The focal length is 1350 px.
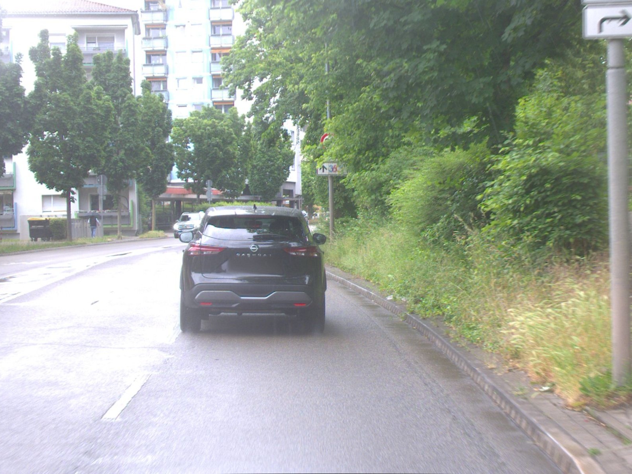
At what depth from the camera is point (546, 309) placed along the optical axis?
11.3 m

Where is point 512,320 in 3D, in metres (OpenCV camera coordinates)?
(1.99, 0.84, 13.67)

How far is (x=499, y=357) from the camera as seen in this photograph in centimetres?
1233

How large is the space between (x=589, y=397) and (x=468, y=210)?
11.3m

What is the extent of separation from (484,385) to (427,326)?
5.71 meters

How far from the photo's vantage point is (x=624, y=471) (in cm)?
747

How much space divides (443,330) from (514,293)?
6.36ft

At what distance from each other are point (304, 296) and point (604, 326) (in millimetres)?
5289

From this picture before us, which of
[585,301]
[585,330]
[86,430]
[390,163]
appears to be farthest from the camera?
[390,163]

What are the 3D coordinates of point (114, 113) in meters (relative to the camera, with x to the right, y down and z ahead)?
(-10.46, -6.38, 70.34)

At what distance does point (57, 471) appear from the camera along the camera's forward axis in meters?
7.84

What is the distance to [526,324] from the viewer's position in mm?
11335

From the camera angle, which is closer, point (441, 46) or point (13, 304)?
point (441, 46)

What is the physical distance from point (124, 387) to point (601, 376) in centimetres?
413

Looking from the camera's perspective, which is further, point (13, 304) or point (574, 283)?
point (13, 304)

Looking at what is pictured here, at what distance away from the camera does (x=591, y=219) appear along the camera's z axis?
46.1 ft

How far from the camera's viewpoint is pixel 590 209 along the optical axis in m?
14.1

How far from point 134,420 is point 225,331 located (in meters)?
7.30

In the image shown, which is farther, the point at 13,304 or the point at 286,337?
the point at 13,304

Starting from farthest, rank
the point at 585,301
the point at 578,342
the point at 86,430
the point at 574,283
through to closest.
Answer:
1. the point at 574,283
2. the point at 585,301
3. the point at 578,342
4. the point at 86,430

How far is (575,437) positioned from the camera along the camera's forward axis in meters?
8.62

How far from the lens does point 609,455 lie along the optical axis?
7.76 metres

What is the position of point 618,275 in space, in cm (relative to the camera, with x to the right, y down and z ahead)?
(295, 37, 1318)
